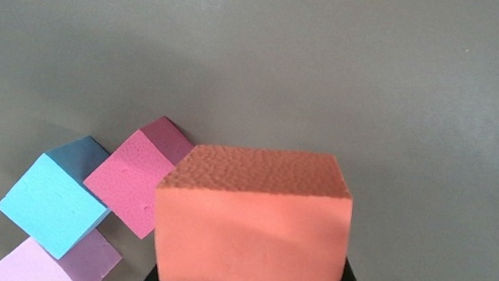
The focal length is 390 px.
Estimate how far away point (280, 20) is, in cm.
31.1
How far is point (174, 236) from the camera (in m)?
0.117
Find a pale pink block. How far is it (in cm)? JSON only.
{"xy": [27, 275], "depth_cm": 29.8}
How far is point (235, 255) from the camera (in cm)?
11.8
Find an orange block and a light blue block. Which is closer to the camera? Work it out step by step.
Orange block: pixel (253, 221), depth ≈ 11.5 cm
Light blue block: pixel (50, 203), depth ≈ 28.3 cm
Depths: 11.5 < 28.3
Closer: orange block
